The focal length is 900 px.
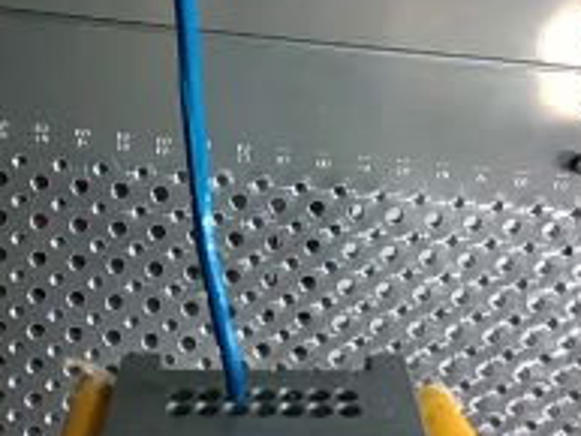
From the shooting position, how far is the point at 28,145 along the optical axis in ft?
1.46

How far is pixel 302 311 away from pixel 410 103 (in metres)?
0.12

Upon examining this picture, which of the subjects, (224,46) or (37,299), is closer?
(224,46)

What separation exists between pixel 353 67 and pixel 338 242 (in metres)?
0.09

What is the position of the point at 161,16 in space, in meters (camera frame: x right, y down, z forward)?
(-0.061, -0.095, 0.432)

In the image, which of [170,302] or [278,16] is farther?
[170,302]

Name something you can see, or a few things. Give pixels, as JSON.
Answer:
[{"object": "grey connector", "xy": [260, 398]}]

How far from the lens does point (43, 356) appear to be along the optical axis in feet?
1.55

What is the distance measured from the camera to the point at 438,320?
0.48 metres

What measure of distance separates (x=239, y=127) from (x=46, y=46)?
0.10 metres

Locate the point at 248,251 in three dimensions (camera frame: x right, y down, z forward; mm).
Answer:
(-22, 17, 463)

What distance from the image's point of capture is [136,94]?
17.36 inches

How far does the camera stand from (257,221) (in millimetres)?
463

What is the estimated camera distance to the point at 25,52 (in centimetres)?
43.4

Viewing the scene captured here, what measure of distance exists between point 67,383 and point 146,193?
0.11 metres

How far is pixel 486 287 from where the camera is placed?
474mm

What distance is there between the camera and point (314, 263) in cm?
46.6
